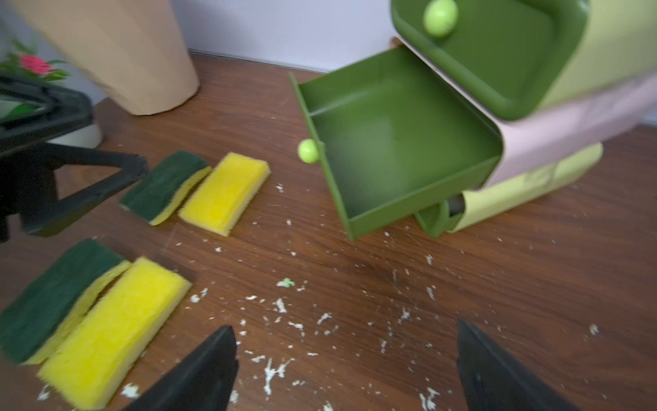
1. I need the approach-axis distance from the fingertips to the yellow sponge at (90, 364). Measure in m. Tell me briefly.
The yellow sponge at (90, 364): 0.070 meters.
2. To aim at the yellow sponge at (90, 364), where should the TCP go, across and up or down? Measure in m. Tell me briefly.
You'd go 0.240 meters to the left and 0.139 meters down.
